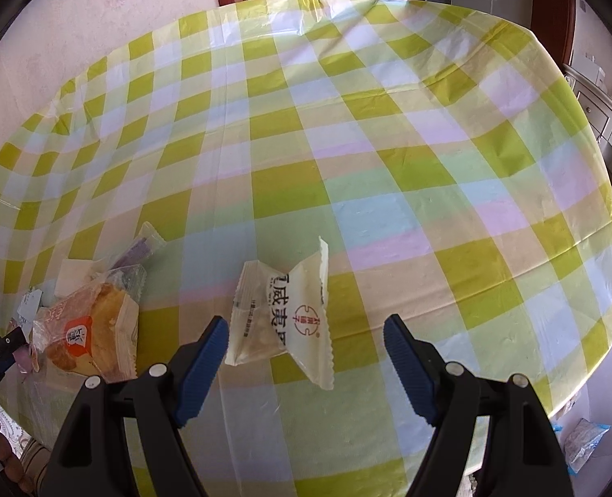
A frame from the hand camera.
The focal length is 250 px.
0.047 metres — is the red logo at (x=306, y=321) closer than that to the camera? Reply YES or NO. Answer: NO.
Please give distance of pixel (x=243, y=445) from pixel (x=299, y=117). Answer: 0.291 metres.
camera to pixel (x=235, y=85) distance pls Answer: 0.306 metres.
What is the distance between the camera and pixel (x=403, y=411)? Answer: 0.101 metres.
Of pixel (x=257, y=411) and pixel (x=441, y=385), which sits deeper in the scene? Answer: Pixel (x=257, y=411).
